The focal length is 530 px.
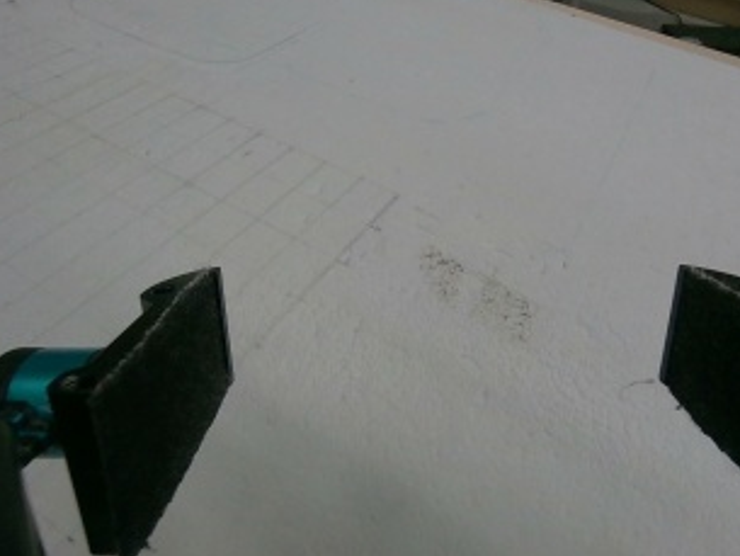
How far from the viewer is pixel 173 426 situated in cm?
8.0

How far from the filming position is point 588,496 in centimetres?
15.0

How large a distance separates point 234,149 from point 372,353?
5.02 inches

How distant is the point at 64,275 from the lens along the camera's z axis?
193mm

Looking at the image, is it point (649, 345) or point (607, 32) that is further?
point (607, 32)

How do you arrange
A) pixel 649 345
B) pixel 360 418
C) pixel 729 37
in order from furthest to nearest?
pixel 729 37 → pixel 649 345 → pixel 360 418

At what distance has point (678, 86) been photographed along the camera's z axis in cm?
32.2

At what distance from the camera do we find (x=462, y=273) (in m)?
0.205

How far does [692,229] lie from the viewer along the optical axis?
231 mm

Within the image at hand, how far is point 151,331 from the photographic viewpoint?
7.5cm

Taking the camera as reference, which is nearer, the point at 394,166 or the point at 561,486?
the point at 561,486

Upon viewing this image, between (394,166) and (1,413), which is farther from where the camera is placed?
(394,166)

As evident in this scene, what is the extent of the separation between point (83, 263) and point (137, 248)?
19 mm

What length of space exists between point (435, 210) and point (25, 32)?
0.267 metres

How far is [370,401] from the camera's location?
6.55 inches

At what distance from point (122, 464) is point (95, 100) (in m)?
0.253

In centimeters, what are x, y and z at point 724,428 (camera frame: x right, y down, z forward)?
(5.6, 2.4, 8.1)

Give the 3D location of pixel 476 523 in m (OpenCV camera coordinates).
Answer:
(0.029, 0.067, 0.144)

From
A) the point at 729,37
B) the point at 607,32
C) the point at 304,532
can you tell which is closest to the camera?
the point at 304,532

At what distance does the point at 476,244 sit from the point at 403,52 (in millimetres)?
166

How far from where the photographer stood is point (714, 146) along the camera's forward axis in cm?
27.8

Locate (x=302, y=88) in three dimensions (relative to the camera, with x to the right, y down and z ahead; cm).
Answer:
(-3.7, -10.3, 28.8)

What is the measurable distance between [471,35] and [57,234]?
0.908 feet
